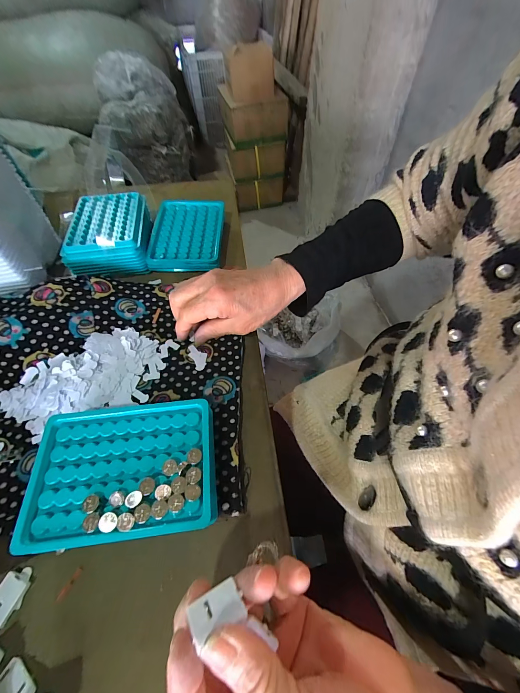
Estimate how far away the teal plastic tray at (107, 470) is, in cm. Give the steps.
Opposite edges: (24, 492), (215, 466)
Physical size ~ 15.3 cm
Apparent size = sqrt((215 - 24)**2 + (492 - 466)**2) = 193 px
Focal length ~ 290 px
Distance = focal length * physical size / apparent size = 290 * 15.3 / 193 = 23.0 cm
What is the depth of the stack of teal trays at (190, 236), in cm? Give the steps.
Opposite edges: (150, 236), (222, 236)
Physical size ~ 10.2 cm
Apparent size = 222 - 150 = 72 px
Distance = focal length * physical size / apparent size = 290 * 10.2 / 72 = 41.1 cm
